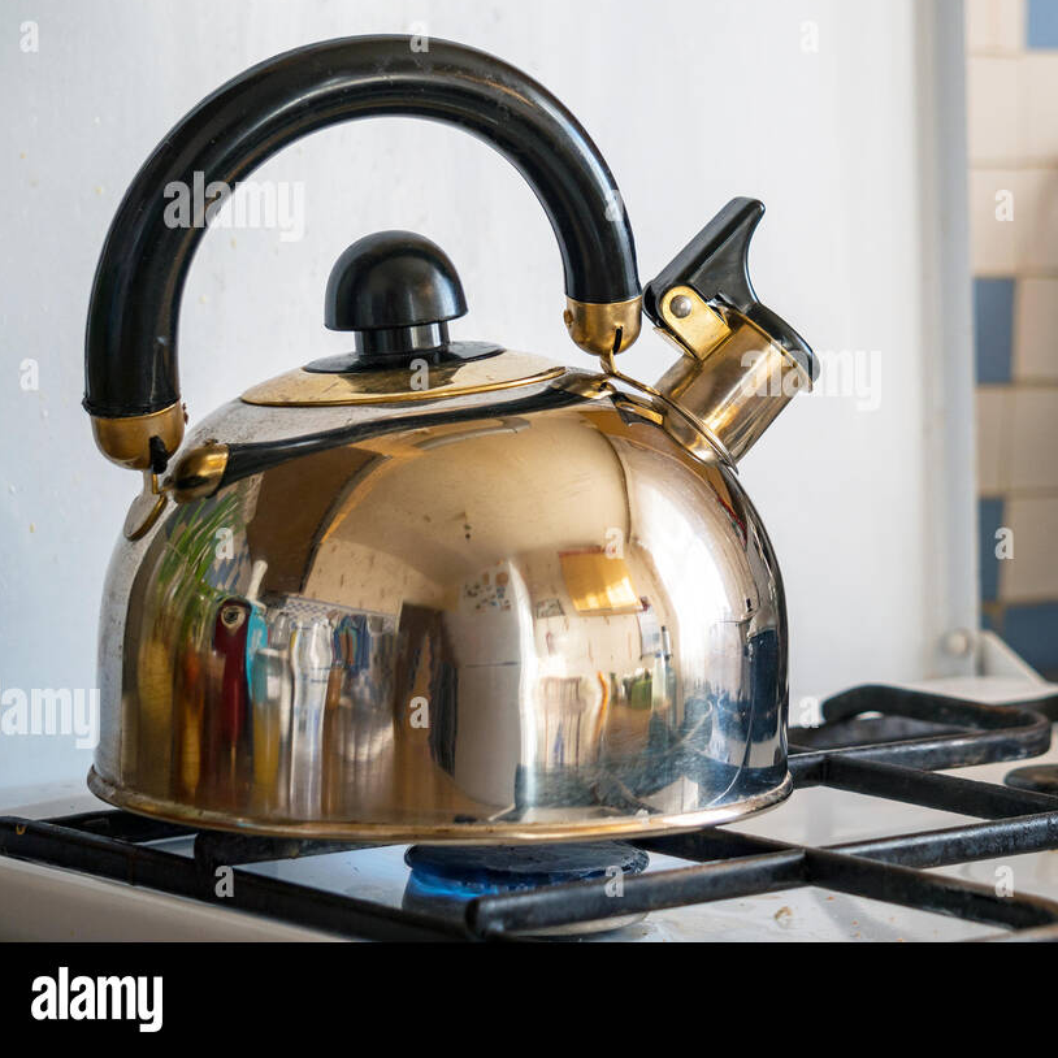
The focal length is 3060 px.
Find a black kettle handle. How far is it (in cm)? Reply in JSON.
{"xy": [293, 117], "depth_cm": 89.9}
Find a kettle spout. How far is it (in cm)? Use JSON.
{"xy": [727, 337], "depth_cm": 97.5}
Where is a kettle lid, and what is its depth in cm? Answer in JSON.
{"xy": [398, 334], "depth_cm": 92.5}
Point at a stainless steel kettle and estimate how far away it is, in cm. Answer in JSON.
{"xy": [437, 508], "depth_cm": 87.6}
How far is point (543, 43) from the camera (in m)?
1.202
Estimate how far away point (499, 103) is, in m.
0.917
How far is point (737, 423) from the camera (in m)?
0.990
